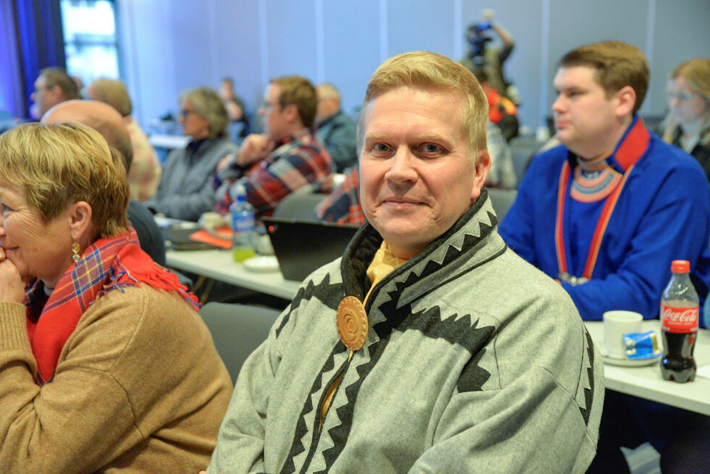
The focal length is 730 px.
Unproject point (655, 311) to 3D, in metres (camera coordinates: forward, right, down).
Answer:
(2.11, 0.86, 0.21)

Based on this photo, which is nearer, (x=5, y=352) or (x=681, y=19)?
(x=5, y=352)

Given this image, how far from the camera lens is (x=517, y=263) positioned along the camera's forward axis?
1210 mm

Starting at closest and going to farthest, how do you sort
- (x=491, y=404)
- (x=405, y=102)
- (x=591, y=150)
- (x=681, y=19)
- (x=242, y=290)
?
(x=491, y=404) < (x=405, y=102) < (x=591, y=150) < (x=242, y=290) < (x=681, y=19)

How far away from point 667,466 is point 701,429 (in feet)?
0.38

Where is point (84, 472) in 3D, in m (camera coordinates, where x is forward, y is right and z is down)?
(1.35, -0.50, 0.43)

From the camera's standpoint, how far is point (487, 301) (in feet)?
3.73

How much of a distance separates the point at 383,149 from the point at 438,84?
15 cm

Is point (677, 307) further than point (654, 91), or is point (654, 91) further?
point (654, 91)

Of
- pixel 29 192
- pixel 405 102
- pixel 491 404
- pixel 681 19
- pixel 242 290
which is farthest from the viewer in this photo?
pixel 681 19

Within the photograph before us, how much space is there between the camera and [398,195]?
1235 millimetres

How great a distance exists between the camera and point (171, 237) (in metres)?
3.36

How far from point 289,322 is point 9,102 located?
26.1ft

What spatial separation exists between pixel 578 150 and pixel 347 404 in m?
1.44

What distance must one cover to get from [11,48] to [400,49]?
14.1ft

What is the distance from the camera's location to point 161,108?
12548 millimetres

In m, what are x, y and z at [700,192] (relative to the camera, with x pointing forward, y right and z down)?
(2.15, 1.01, -0.13)

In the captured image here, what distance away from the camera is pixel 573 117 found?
7.63 feet

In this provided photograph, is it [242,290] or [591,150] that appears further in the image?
[242,290]

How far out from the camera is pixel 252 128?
10532 mm

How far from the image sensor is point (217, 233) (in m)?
3.38

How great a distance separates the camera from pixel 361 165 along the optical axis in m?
1.30

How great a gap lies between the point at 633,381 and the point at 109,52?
1220 centimetres
